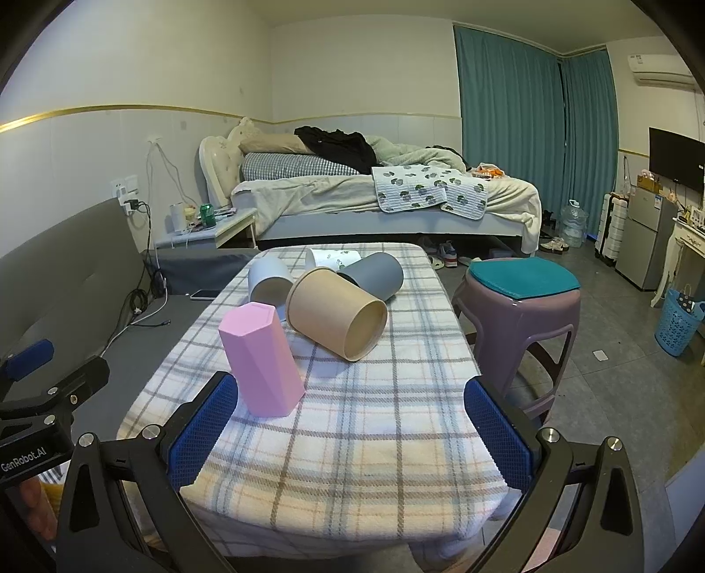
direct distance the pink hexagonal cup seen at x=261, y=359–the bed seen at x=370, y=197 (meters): 1.413
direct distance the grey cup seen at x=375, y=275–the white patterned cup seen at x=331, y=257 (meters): 0.095
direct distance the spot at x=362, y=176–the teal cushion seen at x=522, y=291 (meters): 1.224
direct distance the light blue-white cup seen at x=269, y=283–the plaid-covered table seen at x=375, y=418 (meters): 0.235
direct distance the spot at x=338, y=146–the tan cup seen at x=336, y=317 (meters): 1.644
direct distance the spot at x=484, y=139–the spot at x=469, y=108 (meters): 0.412
